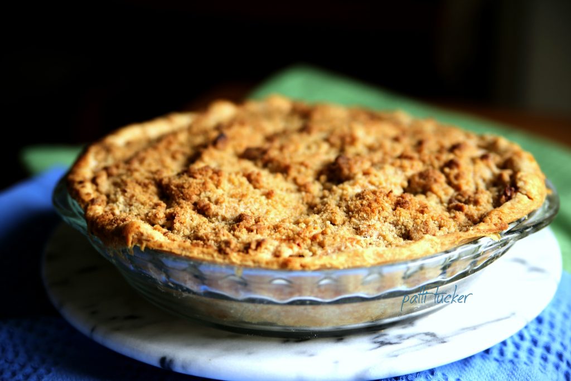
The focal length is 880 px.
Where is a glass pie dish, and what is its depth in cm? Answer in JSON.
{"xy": [306, 288], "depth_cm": 38.8}
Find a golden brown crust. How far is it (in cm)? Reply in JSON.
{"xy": [301, 186], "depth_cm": 46.4}
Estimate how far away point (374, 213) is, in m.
0.432
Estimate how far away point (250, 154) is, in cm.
49.7
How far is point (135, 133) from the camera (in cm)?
55.3
